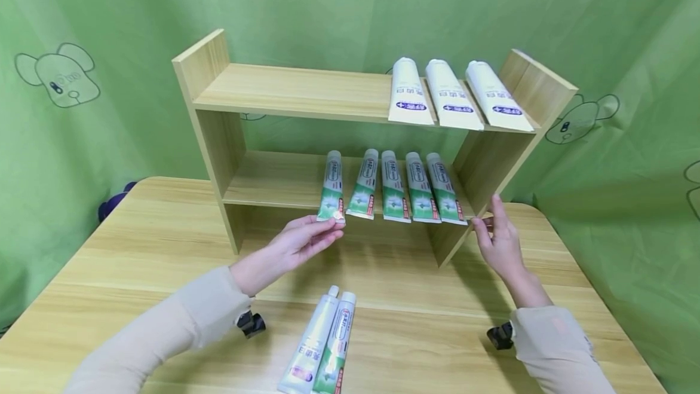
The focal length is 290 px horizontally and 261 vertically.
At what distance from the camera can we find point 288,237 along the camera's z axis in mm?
371

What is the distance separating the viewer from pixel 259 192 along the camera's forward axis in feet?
1.530

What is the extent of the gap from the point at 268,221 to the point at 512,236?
19.42 inches

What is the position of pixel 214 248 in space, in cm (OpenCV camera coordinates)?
(-27.9, 11.7, 57.7)

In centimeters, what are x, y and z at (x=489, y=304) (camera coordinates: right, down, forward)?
(25.0, 21.4, 54.7)

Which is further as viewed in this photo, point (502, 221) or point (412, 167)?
point (412, 167)

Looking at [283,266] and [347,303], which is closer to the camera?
[283,266]

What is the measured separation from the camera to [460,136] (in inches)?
24.76

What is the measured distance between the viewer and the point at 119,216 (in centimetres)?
58.0

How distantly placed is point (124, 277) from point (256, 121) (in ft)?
1.327

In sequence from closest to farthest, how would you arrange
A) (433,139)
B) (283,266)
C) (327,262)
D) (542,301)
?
(283,266), (542,301), (327,262), (433,139)

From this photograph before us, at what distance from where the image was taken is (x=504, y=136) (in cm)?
40.7

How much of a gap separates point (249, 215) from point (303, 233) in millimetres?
292

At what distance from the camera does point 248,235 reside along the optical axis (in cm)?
60.5

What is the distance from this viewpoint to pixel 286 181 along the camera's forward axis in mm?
489

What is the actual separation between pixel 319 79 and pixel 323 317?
0.414 m

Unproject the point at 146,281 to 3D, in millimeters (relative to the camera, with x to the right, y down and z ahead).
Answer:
(-364, 169, 492)

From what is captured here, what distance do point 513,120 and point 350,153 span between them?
344 millimetres

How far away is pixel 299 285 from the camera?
0.528 metres

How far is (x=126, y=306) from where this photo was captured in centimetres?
44.2

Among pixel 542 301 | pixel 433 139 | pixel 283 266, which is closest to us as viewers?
pixel 283 266

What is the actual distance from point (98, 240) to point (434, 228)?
68.7 cm

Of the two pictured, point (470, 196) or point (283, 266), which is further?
point (470, 196)
